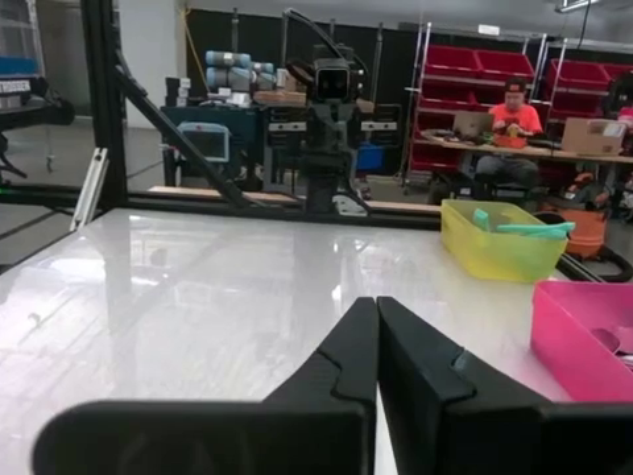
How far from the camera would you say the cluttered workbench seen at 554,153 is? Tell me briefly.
Estimated at 9.8 feet.
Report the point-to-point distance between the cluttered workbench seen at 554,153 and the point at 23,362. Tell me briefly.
That's roughly 11.0 feet.
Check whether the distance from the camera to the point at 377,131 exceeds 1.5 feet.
Yes.
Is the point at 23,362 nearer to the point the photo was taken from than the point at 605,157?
Yes.
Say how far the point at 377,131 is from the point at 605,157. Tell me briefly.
Estimated: 10.2 feet.
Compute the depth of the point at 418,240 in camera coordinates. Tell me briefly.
2.3 feet, roughly.
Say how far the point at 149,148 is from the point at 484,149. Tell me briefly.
The distance is about 10.7 feet.
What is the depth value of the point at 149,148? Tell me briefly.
That's 14.6 feet.
